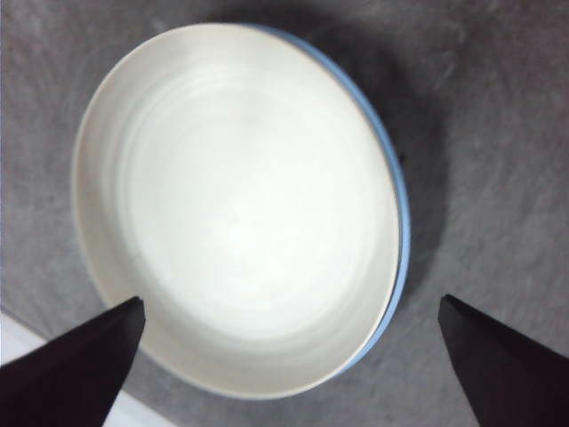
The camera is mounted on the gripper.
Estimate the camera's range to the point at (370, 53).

Approx. 19.3 centimeters

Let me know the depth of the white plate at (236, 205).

Approx. 25.0 centimeters

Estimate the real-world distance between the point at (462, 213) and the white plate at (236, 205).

Approx. 13.0 centimeters

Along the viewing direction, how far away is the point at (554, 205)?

Approx. 17.1 centimeters

